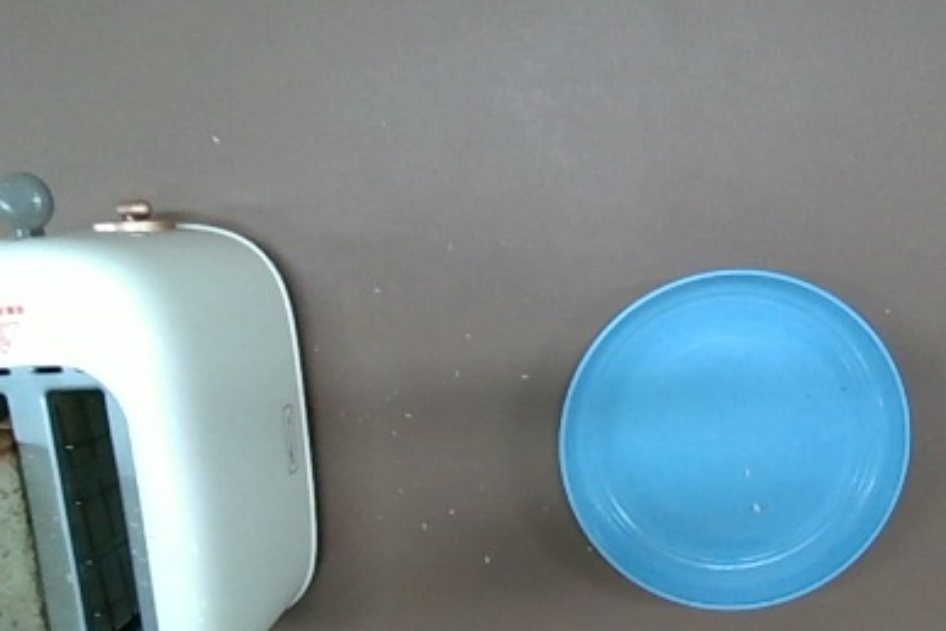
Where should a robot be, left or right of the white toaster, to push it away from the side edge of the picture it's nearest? left
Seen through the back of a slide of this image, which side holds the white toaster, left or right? right
